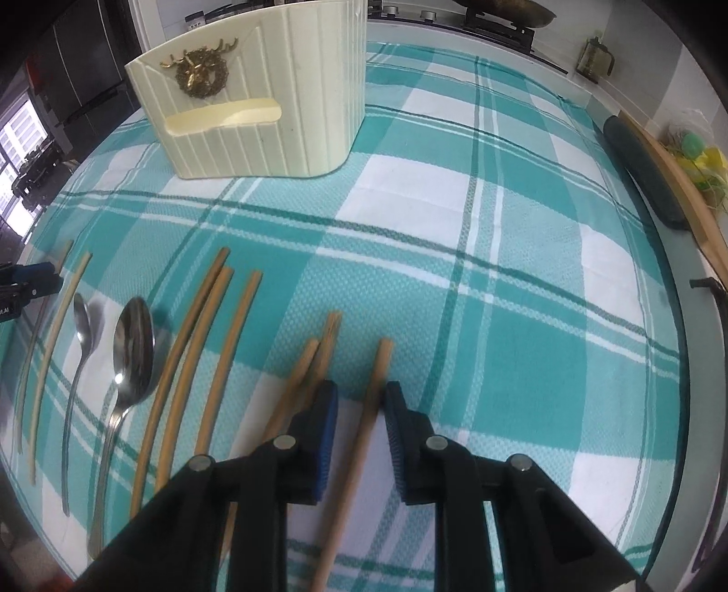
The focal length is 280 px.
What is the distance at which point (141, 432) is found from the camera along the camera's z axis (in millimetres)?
109

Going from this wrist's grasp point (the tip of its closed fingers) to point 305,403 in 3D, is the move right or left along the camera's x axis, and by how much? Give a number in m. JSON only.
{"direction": "left", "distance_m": 0.025}

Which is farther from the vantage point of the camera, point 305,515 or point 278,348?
point 278,348

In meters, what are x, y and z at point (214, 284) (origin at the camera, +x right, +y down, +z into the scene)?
(-0.081, -0.017, 0.142)

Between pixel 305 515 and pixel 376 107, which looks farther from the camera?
pixel 376 107

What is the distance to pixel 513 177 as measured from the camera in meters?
0.184

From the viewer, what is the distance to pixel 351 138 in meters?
0.180

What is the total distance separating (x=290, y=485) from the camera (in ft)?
0.204

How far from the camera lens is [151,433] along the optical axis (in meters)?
0.108

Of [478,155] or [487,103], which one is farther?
[487,103]

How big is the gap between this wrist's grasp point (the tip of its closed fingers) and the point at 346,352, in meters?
0.020

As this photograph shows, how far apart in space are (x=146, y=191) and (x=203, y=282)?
0.147 meters

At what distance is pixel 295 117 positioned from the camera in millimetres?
131

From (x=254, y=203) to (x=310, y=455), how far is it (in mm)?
160

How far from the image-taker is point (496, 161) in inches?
7.54

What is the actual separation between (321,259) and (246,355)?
65mm

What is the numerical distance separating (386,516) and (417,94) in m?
0.372

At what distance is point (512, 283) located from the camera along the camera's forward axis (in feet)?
0.477

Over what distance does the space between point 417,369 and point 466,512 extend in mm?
82

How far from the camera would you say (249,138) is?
145mm

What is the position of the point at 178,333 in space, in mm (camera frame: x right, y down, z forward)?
(-101, 10, 132)

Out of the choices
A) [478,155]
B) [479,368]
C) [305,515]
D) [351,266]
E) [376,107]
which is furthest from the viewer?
[376,107]

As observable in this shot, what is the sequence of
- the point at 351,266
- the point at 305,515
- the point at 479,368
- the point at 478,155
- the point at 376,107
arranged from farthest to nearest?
the point at 376,107
the point at 478,155
the point at 351,266
the point at 479,368
the point at 305,515

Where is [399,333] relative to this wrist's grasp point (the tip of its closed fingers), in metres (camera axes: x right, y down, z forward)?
(0.018, -0.028, 0.005)

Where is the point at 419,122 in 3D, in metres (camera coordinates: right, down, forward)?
(0.057, -0.180, 0.212)

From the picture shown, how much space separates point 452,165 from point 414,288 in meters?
0.117

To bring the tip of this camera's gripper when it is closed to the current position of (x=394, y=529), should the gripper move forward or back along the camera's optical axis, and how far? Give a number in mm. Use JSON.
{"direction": "back", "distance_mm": 31}
